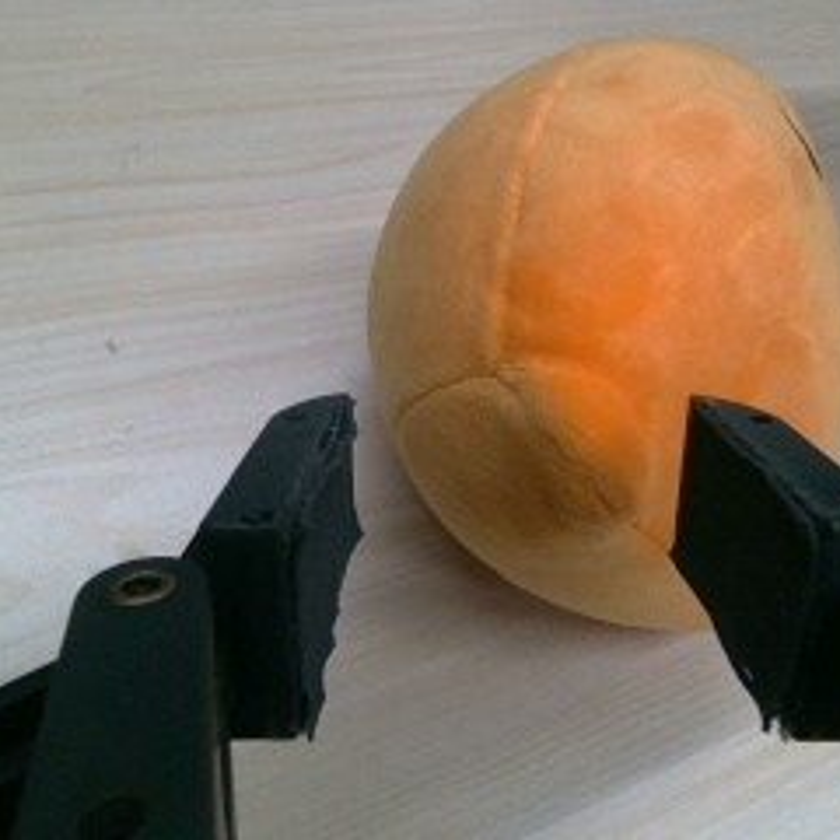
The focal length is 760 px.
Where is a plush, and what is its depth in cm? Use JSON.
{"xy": [610, 271], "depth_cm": 13.0}
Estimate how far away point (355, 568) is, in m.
0.202
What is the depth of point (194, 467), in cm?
20.7
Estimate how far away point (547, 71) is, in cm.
15.0
